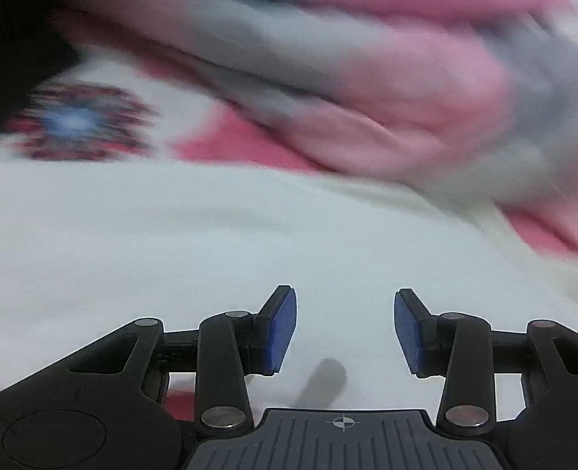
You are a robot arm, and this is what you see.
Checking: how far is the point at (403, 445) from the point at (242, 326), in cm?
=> approx 5.9cm
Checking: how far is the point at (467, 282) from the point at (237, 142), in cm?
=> approx 20.5cm
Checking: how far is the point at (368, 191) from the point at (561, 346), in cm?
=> approx 23.6cm
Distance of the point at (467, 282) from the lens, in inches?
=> Depth: 10.2in.
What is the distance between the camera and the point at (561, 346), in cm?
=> Somewhere near 7.8cm.
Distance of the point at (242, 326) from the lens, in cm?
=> Close to 10.7cm.
